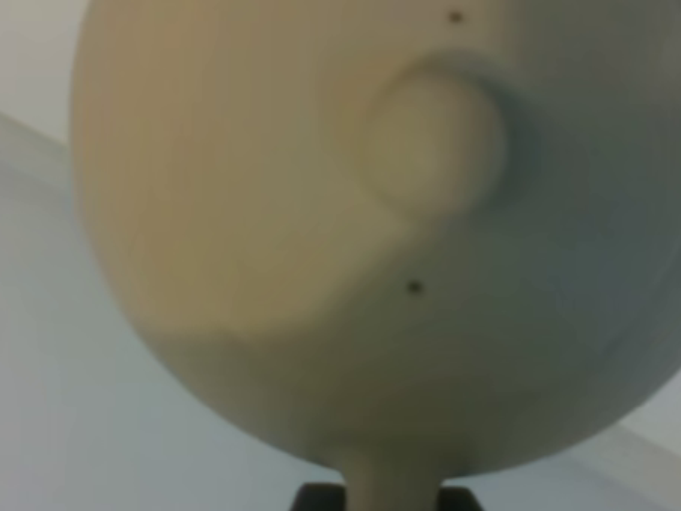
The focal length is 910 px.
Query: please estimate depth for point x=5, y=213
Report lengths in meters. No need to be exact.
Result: ~0.46 m.
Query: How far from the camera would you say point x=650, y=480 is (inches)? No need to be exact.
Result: ~16 in.
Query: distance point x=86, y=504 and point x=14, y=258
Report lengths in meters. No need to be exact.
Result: ~0.12 m.
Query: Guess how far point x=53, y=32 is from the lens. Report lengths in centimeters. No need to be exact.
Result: ~37 cm.
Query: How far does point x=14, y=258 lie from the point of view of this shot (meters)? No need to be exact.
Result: ~0.45 m.
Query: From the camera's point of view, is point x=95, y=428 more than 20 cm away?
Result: Yes.
